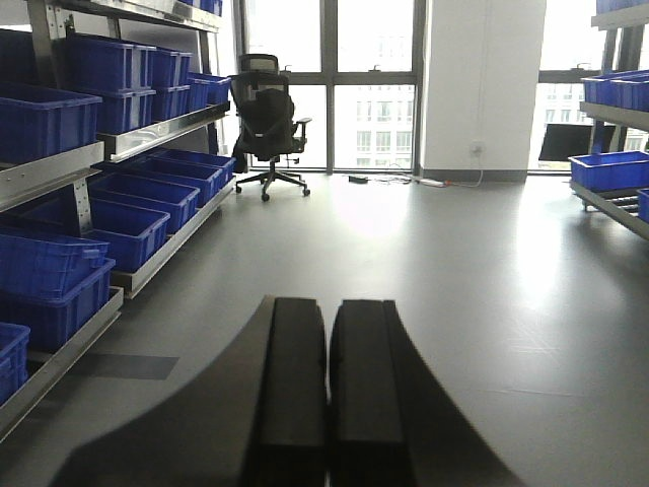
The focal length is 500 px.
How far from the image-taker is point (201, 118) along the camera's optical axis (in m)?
3.02

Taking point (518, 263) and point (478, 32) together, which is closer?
point (518, 263)

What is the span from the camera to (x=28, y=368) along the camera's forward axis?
155.3cm

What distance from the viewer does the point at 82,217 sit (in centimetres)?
200.6

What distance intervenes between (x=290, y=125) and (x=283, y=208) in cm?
72.7

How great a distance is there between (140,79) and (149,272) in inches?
32.40

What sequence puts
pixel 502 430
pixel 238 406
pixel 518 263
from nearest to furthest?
pixel 238 406
pixel 502 430
pixel 518 263

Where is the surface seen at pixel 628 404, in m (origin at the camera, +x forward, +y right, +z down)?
(1.519, 0.955, 0.553)

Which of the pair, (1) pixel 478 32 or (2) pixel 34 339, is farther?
(1) pixel 478 32

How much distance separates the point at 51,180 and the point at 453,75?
3355 millimetres

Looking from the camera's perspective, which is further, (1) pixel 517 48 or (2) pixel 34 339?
(1) pixel 517 48

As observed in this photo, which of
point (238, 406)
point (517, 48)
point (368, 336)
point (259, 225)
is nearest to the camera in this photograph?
point (238, 406)

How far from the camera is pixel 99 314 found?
6.007 ft

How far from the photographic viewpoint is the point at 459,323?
6.604 feet

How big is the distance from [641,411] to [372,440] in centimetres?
179.1

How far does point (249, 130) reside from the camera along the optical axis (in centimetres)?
387.7

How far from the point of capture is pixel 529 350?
1813 mm

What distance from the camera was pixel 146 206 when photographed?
2488 millimetres

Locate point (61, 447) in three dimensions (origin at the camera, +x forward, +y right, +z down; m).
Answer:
(1.391, -0.685, 0.624)

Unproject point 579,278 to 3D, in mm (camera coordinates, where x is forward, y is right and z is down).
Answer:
(2402, 1275, 274)

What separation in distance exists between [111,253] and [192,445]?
2.15 metres

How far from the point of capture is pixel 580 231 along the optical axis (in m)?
3.02
